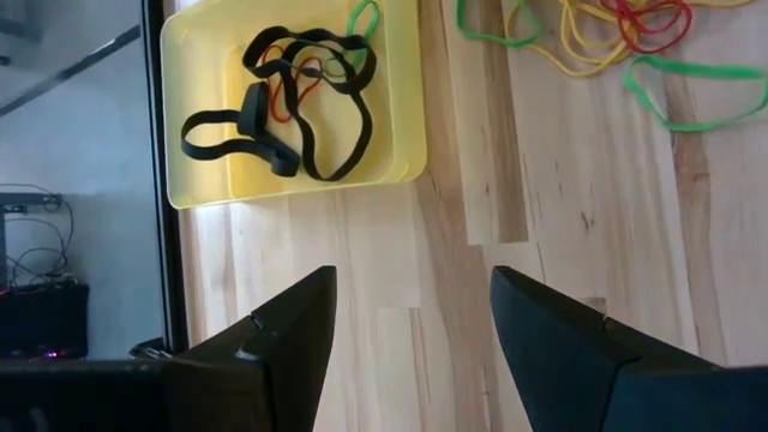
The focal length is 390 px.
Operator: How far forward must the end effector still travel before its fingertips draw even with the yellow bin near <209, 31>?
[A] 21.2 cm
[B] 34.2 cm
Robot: B
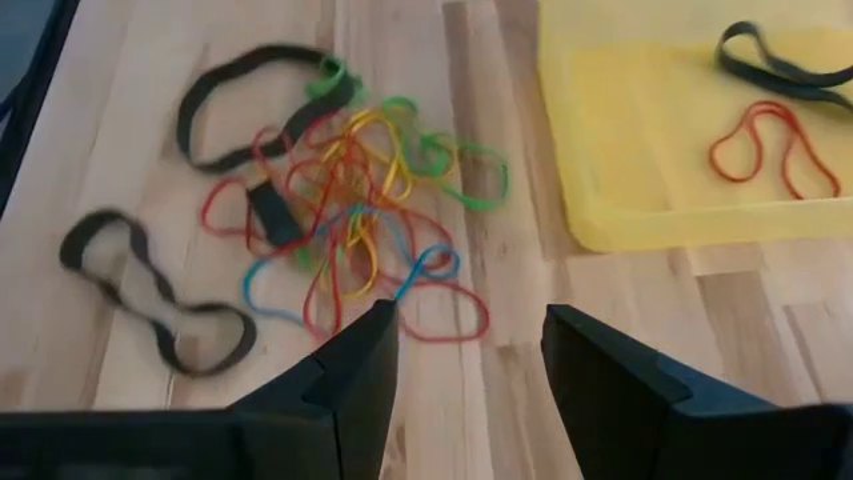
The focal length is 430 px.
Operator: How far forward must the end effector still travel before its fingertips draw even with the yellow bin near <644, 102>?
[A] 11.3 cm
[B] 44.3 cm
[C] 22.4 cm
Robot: C
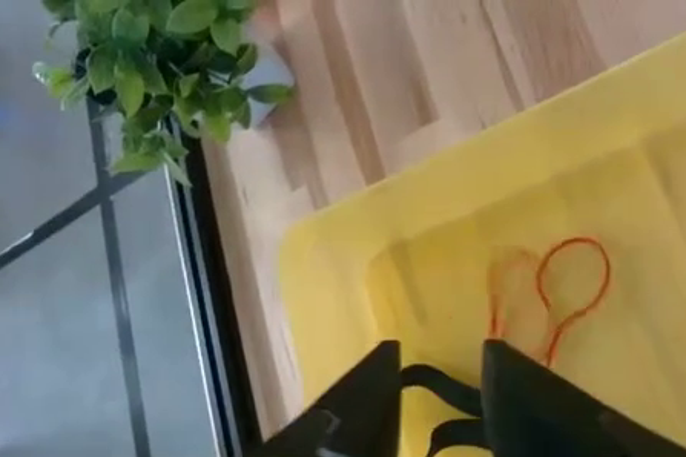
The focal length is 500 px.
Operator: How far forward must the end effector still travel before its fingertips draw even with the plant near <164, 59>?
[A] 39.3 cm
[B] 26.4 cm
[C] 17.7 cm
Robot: C
